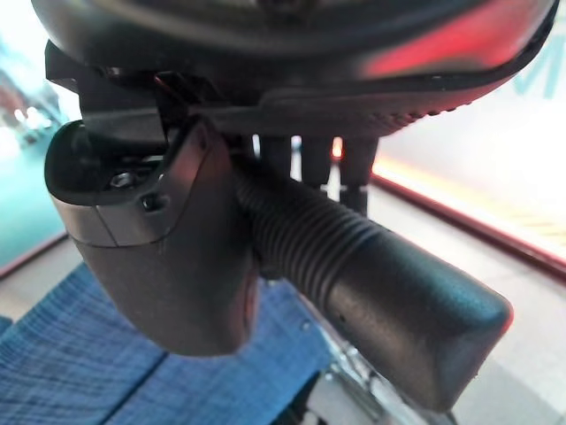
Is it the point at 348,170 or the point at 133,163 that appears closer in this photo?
the point at 133,163

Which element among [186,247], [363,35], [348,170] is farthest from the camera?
[348,170]

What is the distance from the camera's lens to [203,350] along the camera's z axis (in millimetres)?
87

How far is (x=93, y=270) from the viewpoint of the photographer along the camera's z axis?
0.210 ft

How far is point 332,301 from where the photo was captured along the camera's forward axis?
66mm

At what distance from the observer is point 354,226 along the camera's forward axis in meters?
0.071

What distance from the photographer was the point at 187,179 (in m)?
0.061

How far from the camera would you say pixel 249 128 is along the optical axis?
0.075m

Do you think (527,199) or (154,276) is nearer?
(154,276)

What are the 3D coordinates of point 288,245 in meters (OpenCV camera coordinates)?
(0.002, 0.007, 0.076)

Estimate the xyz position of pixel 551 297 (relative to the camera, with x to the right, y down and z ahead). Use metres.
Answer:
(0.481, 0.135, 0.471)

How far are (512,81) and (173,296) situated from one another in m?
0.587

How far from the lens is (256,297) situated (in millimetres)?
97

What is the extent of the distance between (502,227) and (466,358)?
655 mm

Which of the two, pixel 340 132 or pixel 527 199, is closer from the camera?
pixel 340 132

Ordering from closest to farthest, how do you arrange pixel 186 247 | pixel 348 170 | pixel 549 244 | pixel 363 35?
1. pixel 363 35
2. pixel 186 247
3. pixel 348 170
4. pixel 549 244

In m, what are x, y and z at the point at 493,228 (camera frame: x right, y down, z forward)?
(0.447, 0.015, 0.564)

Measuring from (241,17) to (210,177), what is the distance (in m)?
0.036

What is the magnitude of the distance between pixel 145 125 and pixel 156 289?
39 millimetres

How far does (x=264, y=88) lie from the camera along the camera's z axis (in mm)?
53

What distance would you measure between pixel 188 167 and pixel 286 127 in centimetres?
2.9

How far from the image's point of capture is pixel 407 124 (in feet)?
0.234

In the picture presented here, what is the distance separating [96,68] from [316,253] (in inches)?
2.41
